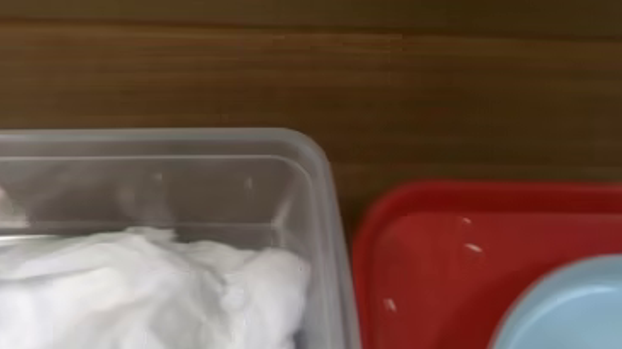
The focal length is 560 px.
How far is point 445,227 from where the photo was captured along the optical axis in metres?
0.325

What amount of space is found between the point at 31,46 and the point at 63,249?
0.168 metres

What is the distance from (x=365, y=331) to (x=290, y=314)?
0.056m

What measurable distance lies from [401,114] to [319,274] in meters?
0.172

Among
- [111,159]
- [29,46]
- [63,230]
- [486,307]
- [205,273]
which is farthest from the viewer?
[29,46]

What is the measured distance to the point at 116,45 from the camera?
1.137 feet

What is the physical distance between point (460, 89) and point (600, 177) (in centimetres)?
9.9

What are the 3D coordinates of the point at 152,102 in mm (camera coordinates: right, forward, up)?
(-98, 334, 44)

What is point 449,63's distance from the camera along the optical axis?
375mm

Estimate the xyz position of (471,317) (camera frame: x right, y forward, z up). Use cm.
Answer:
(8.5, 30.7, -7.8)

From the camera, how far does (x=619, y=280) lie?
31.8 centimetres

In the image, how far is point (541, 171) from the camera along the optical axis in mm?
352

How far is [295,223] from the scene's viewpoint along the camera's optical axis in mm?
234

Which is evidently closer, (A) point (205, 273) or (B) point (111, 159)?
(B) point (111, 159)

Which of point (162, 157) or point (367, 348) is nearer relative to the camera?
point (162, 157)

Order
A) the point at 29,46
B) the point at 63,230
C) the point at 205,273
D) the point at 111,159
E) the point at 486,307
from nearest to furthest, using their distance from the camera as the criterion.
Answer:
the point at 111,159 → the point at 205,273 → the point at 63,230 → the point at 486,307 → the point at 29,46

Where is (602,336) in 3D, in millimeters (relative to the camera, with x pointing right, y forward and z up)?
(155, 311, -87)

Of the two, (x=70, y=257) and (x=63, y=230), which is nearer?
(x=70, y=257)

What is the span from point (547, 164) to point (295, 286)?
0.637 feet

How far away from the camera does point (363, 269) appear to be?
299 millimetres

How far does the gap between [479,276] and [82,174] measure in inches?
8.56

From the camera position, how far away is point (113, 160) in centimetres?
22.1

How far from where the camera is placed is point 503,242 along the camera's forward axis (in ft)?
1.072
